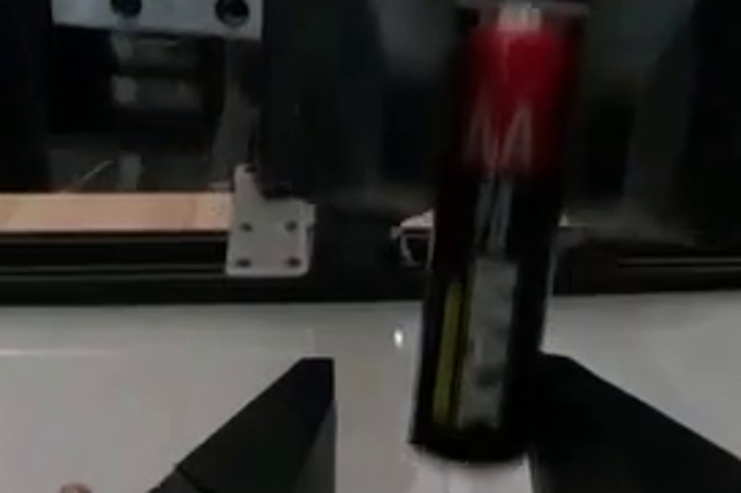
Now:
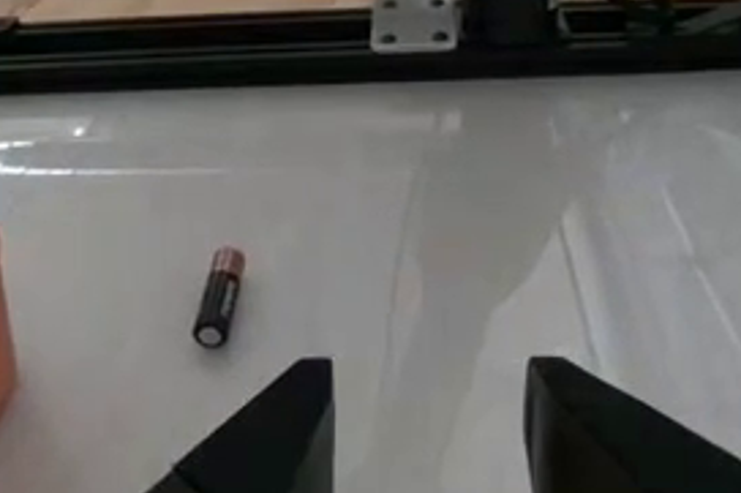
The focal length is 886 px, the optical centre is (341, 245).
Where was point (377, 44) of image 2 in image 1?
[231, 268]
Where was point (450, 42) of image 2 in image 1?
[302, 267]
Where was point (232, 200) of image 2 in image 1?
[82, 425]
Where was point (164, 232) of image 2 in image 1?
[9, 461]
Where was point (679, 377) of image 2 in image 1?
out of view
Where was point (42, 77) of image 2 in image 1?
out of view
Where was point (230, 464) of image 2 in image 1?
on the gripper
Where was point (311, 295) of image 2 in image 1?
out of view
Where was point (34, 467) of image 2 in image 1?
out of view
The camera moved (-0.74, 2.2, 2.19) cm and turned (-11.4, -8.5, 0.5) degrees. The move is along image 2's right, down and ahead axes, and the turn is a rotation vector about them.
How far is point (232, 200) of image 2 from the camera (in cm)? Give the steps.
Same point in image 1: (82, 425)
Lens distortion: small
Corrected for the turn = (82, 425) rotated by (11.4, 8.5, -0.5) degrees = (224, 245)
Disparity in y = 245 - 200 = 45 px
Pixels from centre = 245 - 245 = 0 px
Depth = (focal length * move down - pixels from centre * move ahead) / disparity = (886 * 2.2 - 0 * 2.19) / 45 = (1949.2 - 0) / 45 = 1949.2 / 45 = 43.3 cm
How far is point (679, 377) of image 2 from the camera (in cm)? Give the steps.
Same point in image 1: out of view, so can't triangulate
Depth ~ 31.2 cm
